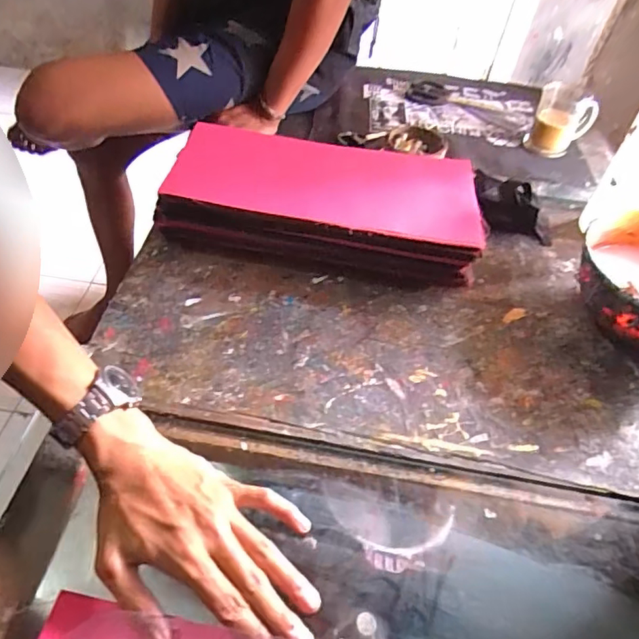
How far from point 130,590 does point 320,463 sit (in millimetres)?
170

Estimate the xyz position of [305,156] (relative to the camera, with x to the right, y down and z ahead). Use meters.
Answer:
(-0.018, -0.203, 0.633)

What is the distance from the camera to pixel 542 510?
1.477ft

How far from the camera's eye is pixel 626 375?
542 millimetres

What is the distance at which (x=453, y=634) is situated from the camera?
38.7 centimetres

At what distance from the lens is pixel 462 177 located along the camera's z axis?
0.594 metres

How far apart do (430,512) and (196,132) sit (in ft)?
1.617

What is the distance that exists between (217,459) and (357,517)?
0.120m

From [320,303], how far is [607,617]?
13.17 inches

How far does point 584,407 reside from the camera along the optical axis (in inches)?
20.22

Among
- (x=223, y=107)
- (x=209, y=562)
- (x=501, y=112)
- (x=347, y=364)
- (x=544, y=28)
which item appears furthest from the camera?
(x=544, y=28)

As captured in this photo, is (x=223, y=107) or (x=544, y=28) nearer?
(x=223, y=107)

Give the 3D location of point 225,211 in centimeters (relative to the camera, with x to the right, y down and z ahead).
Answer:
(-10.2, -11.6, 54.6)

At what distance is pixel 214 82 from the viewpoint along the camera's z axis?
66.5 centimetres

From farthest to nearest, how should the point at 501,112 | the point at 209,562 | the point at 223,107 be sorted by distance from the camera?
the point at 501,112, the point at 223,107, the point at 209,562

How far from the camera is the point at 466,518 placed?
43.9 centimetres

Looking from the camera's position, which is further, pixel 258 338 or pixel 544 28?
pixel 544 28

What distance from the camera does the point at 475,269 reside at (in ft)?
2.005

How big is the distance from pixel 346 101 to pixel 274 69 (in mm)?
156

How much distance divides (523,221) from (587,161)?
0.664 ft

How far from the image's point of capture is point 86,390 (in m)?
0.385

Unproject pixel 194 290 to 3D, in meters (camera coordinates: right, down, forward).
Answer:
(-0.133, -0.032, 0.549)

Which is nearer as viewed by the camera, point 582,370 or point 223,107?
point 582,370
